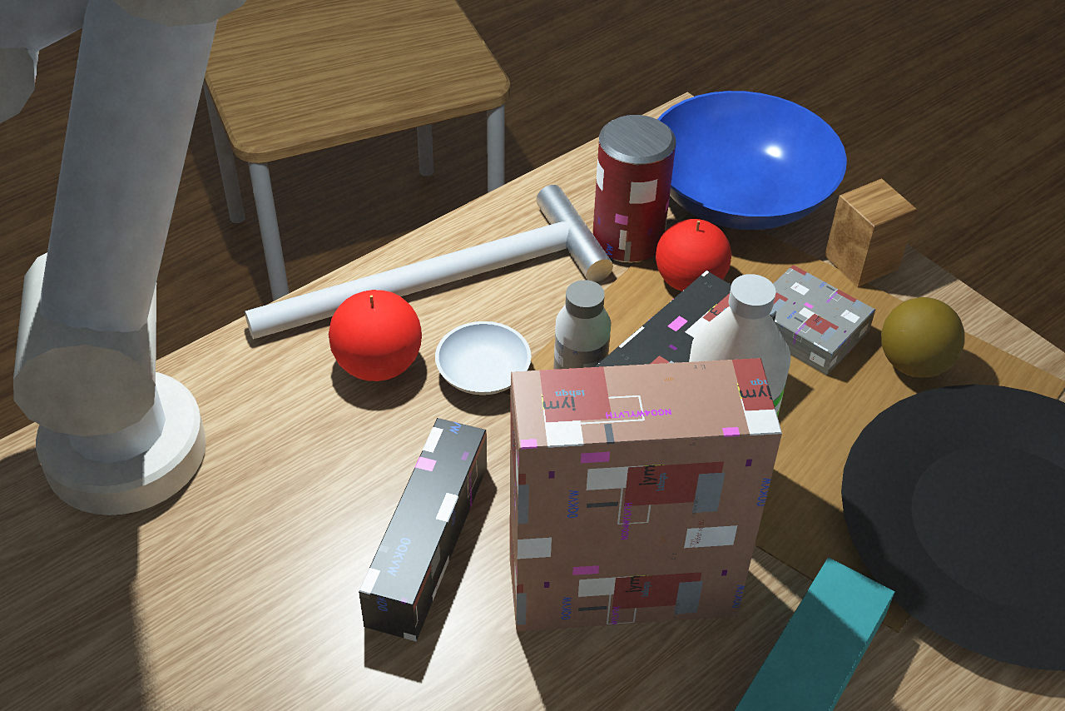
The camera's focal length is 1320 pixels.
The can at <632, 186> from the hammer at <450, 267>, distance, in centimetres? About 17.5 cm.
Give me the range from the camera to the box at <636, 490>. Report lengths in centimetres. About 82.8 cm.
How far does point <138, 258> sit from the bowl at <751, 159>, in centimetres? About 65.3 cm.
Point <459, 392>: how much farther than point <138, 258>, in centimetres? About 23.4 cm.
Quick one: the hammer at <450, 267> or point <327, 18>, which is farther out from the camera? Point <327, 18>.
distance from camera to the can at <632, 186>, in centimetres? About 112.8 cm.
